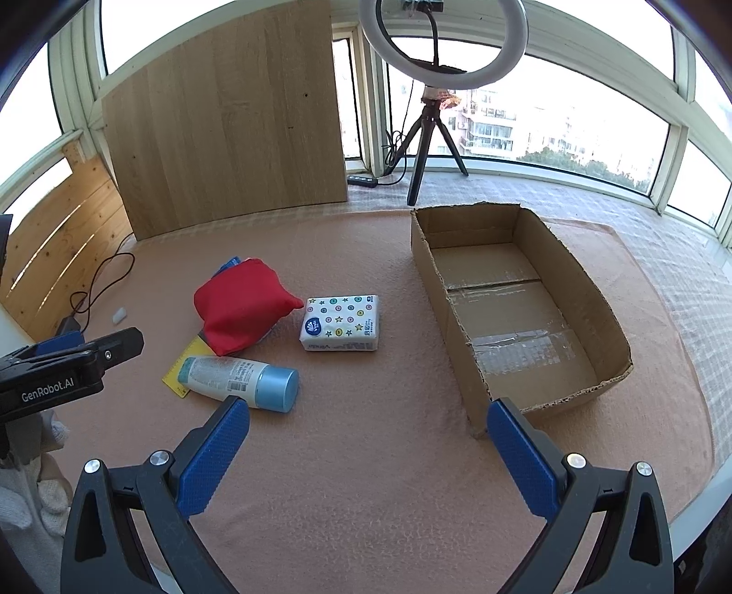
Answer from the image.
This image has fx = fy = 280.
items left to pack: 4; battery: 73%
How far away does the spot at [277, 489] sit from the point where this was shot?
Answer: 20.2cm
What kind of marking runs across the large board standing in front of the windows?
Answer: Wood grain
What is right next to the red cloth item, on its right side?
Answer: A small white patterned pack
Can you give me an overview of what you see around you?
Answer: I see a table covered with a pinkish cloth, with a red cloth item, a white and blue bottle, a small patterned pack and an open cardboard box on it. Behind them are a wooden board, a ring light on a black tripod and wide curved windows with buildings outside. Gripper jaws with blue pads are visible in the foreground.
what is distance of the pink mat @ [366, 457] to the camera
Answer: 21.7cm
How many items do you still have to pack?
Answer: I still have 4 items left to pack.
